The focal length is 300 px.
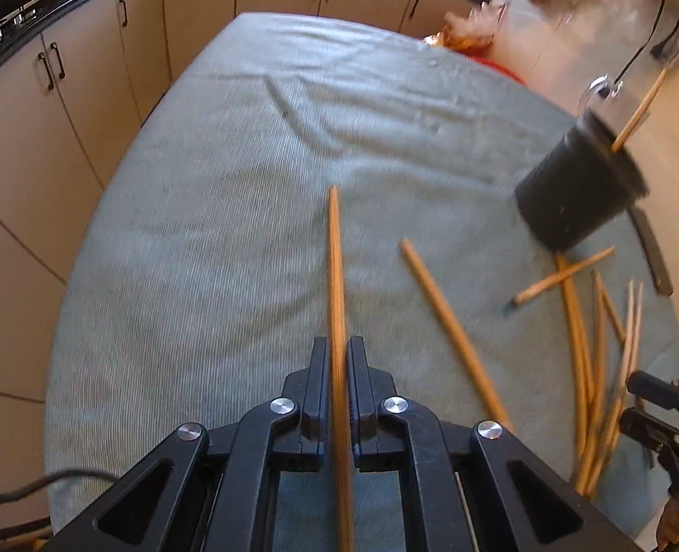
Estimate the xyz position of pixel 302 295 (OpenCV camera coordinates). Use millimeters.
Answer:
(-18, 9, 143)

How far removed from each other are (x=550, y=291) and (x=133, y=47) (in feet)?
4.607

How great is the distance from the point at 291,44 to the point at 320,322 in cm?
30.4

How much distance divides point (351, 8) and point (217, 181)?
4.248 ft

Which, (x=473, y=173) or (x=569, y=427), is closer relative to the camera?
(x=569, y=427)

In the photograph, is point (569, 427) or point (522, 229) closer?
point (569, 427)

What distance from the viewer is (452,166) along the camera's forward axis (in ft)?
0.701

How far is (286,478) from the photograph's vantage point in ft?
0.348

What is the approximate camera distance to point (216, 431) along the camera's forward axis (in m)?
0.072

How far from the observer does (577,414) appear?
0.477 ft

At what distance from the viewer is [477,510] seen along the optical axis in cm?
5.2

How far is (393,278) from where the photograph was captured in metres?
0.159

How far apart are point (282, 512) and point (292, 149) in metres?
0.203

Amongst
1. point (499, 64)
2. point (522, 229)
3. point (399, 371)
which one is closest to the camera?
point (399, 371)

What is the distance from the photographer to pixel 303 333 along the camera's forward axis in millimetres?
136

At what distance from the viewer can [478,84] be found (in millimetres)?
318

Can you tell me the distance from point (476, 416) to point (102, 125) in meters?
1.228

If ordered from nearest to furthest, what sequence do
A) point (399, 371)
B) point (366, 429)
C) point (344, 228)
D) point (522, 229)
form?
1. point (366, 429)
2. point (399, 371)
3. point (344, 228)
4. point (522, 229)

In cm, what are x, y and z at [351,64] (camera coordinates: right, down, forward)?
(1.2, -21.9, 25.8)

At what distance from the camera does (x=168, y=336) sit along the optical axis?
0.392ft

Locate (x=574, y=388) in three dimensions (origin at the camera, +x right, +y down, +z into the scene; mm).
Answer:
(165, 81, 154)

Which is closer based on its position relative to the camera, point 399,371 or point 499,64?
point 399,371

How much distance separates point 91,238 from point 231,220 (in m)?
0.086
